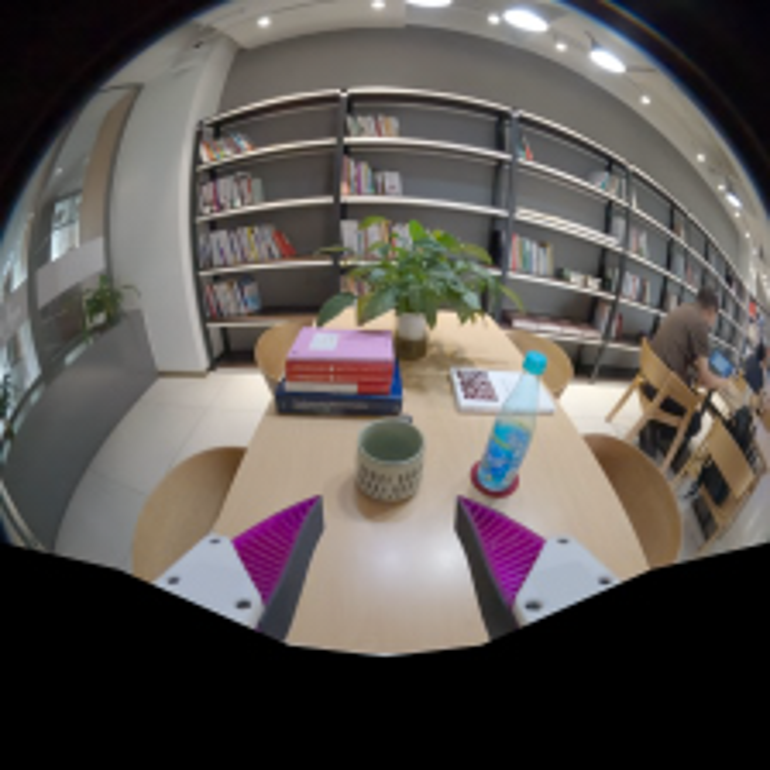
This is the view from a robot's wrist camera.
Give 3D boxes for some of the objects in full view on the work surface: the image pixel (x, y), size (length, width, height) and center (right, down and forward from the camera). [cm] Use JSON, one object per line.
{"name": "ceramic cup", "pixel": [390, 452], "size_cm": [10.2, 9.5, 9.1], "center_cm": [0.9, 11.7, 43.6]}

